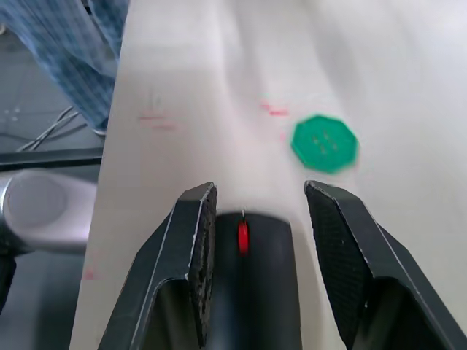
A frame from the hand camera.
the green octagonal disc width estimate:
5 centimetres
